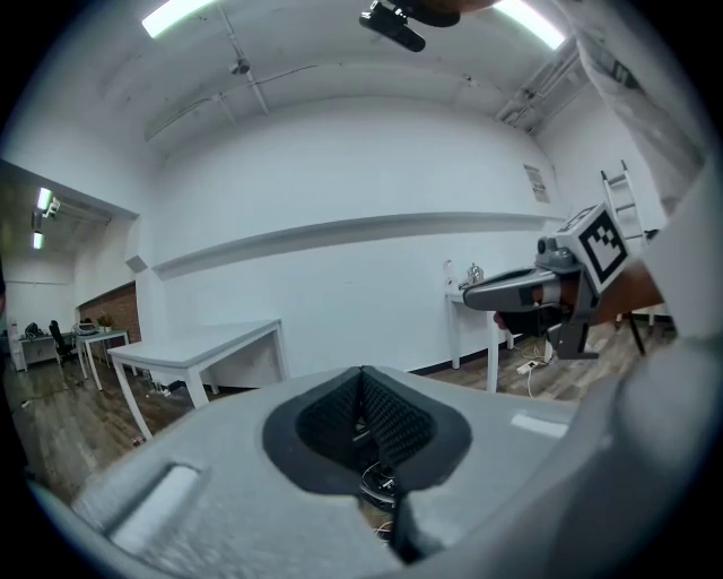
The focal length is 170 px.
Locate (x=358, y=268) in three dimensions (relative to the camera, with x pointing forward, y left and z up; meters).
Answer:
(1.481, 0.020, 0.151)

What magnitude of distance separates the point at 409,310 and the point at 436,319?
0.949 ft

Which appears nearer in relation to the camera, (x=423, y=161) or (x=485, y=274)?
(x=423, y=161)

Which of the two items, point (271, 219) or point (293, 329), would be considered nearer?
point (271, 219)

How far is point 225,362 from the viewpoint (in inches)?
54.77

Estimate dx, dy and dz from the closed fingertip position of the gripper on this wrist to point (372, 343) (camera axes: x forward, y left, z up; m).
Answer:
(1.365, -0.092, -0.459)

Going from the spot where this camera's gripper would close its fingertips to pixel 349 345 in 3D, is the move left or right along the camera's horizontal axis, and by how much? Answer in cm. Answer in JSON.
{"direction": "left", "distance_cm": 10.9}

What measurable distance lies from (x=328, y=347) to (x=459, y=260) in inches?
58.76

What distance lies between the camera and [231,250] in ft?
4.66

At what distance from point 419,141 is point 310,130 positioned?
3.650 feet

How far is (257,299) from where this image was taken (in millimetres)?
1435

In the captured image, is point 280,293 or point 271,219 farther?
point 280,293

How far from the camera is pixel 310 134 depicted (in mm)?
1321

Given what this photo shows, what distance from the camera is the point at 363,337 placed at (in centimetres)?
147.2

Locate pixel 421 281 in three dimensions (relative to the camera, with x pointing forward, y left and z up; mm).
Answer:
(1508, -557, 44)

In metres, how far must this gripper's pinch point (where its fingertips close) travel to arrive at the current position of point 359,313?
1.38

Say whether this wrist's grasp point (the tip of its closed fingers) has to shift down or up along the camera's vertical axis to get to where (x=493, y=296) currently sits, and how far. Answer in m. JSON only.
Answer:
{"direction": "up", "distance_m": 0.041}

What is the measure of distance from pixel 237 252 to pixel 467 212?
2.24 m

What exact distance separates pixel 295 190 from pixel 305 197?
0.12 metres

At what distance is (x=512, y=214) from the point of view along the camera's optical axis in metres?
1.46

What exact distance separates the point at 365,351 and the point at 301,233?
1.20 metres

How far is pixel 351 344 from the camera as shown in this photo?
57.75 inches

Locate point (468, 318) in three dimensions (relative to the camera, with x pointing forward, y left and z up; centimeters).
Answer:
(151.6, -106.3, -32.3)

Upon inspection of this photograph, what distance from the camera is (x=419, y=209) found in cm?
137.3

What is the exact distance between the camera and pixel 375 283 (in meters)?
1.49
